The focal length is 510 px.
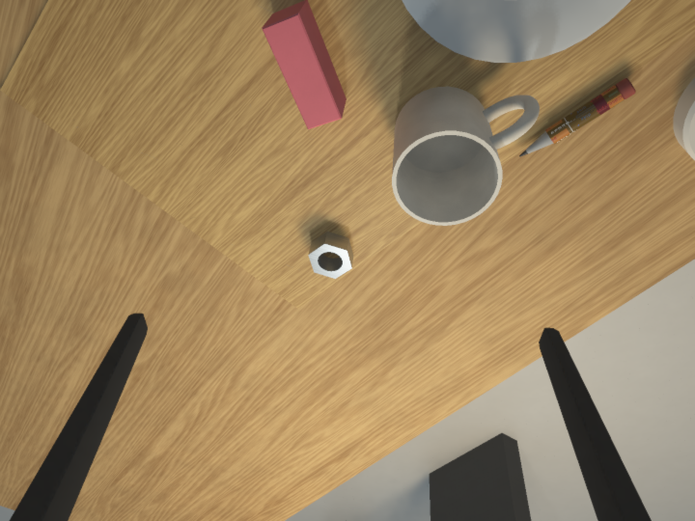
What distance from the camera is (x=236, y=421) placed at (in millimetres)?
731

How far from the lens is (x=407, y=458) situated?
2.056 meters

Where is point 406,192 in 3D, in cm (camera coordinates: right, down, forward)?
(4.6, -5.3, 39.6)

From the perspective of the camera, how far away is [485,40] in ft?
1.192

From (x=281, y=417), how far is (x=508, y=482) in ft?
4.319

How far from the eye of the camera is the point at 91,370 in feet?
2.252

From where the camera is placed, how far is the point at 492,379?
2.036ft

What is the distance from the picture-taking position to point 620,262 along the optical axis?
49.3 centimetres

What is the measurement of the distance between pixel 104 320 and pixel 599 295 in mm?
559

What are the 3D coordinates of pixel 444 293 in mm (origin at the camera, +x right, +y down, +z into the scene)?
(102, 35, 540)

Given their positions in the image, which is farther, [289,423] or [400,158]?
[289,423]

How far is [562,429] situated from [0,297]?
179.4 centimetres

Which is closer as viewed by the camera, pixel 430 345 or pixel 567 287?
pixel 567 287

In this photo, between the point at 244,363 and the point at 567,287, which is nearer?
the point at 567,287

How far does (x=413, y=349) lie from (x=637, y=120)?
1.075 feet

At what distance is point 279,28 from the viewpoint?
346mm

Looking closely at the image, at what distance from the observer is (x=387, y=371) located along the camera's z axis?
630 millimetres
